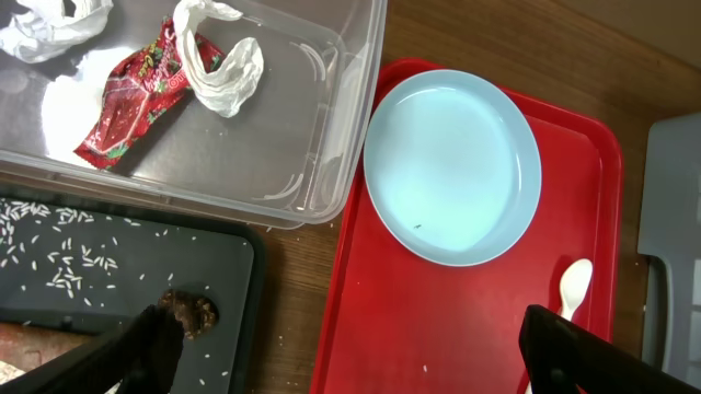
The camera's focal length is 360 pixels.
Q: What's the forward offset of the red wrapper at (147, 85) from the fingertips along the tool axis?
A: approximately 8.3 in
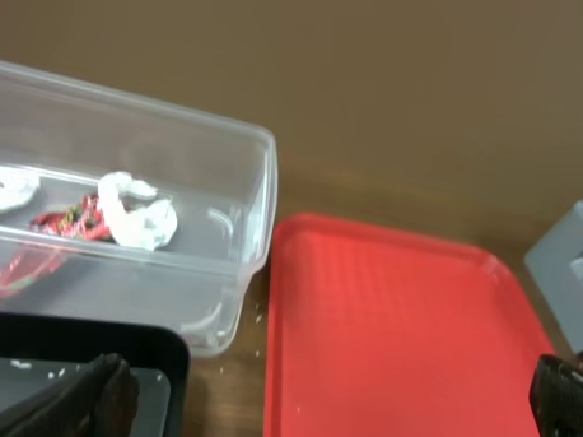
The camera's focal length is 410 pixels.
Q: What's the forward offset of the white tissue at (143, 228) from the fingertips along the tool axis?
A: approximately 9.8 in
